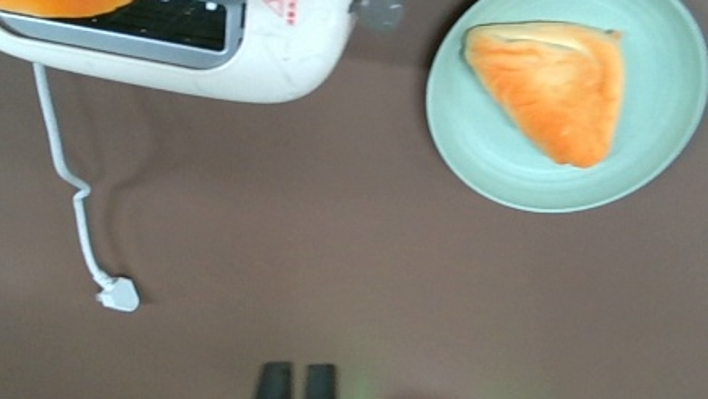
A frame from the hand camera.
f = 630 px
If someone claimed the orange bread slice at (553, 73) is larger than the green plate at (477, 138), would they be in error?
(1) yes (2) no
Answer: 1
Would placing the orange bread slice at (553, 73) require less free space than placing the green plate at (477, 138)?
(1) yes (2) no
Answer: 1
